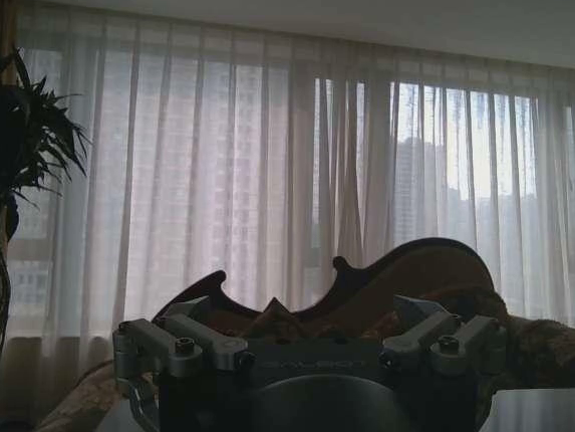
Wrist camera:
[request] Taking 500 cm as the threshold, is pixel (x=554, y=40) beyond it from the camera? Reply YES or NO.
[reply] NO.
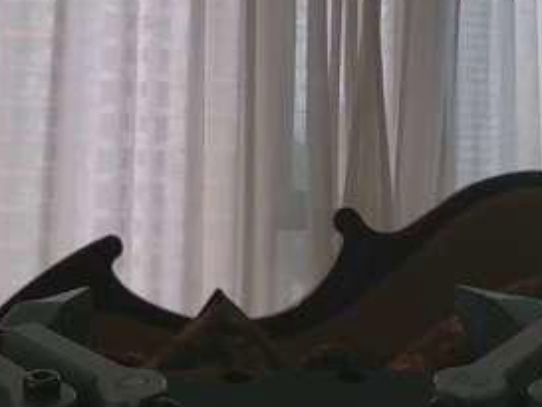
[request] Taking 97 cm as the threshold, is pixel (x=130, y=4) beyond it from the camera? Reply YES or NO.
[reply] YES.
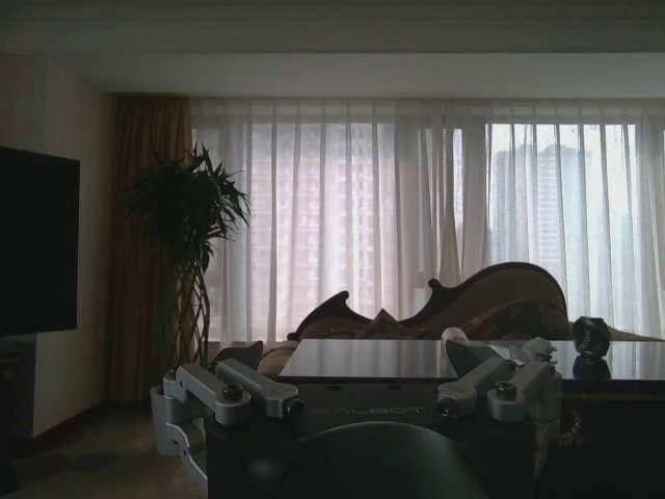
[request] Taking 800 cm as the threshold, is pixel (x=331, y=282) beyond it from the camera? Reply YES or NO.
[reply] NO.
